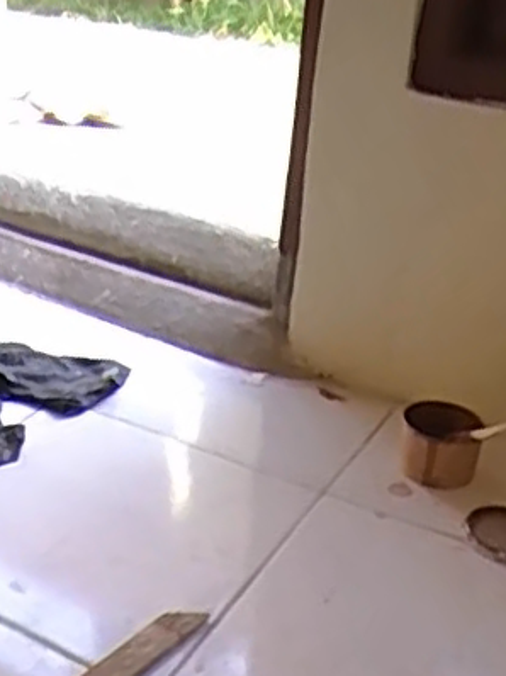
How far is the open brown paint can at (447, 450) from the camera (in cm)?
126.5
